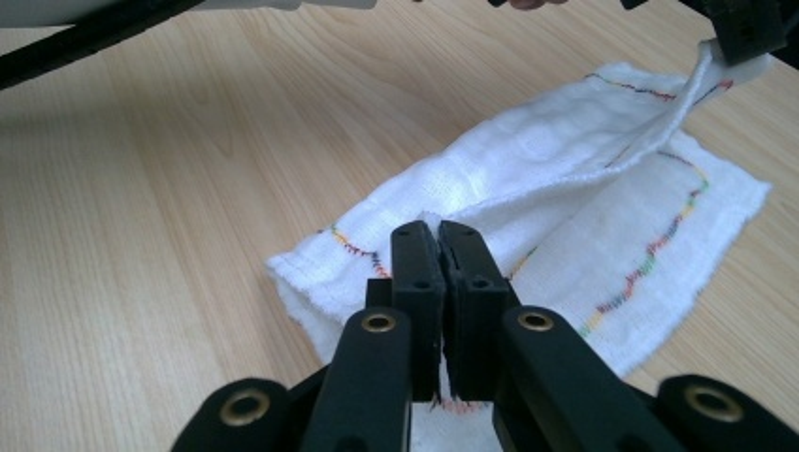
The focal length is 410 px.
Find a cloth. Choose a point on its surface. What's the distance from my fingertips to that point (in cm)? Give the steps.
Where the fingertips would meet: pixel (431, 249), depth ~ 11.2 cm
Cloth: pixel (609, 209), depth ~ 23.1 cm
Forward = object depth - fingertip depth = 23.1 - 11.2 = 11.9 cm
Right of the fingertips ~ 11.1 cm
Down from the fingertips ~ -1.5 cm
Straight-line distance = sqrt(forward**2 + right**2 + down**2) = sqrt(11.9**2 + 11.1**2 + (-1.5)**2) = 16.3 cm
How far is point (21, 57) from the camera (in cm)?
18.3
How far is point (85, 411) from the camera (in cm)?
14.9
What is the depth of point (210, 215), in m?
0.204
